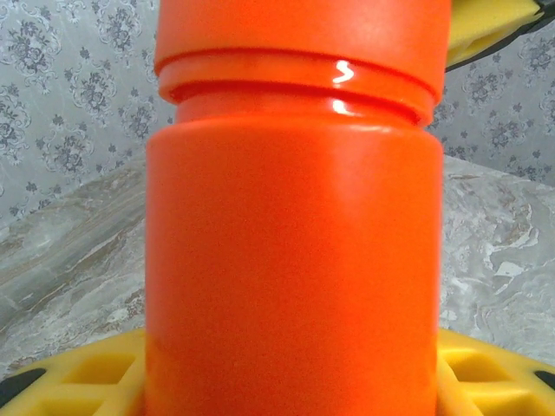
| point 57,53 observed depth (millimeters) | 383 |
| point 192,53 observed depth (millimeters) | 50 |
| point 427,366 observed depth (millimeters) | 56 |
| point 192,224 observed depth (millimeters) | 49 |
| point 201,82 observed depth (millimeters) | 51 |
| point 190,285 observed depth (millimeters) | 50 |
